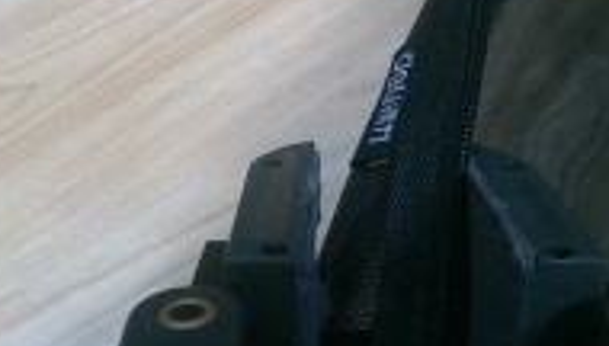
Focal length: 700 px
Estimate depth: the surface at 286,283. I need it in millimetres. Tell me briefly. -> Somewhere near 79 millimeters.
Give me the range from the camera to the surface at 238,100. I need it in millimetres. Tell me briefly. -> Estimated at 193 millimeters.
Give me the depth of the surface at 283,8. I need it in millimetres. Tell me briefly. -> Roughly 209 millimeters from the viewpoint.
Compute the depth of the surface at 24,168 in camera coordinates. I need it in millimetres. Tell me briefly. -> It's about 185 millimeters away.
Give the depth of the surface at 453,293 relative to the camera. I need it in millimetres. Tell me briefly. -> Close to 95 millimeters.
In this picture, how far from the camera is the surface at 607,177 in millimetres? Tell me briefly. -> That's 173 millimeters.
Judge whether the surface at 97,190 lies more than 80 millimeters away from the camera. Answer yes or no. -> yes
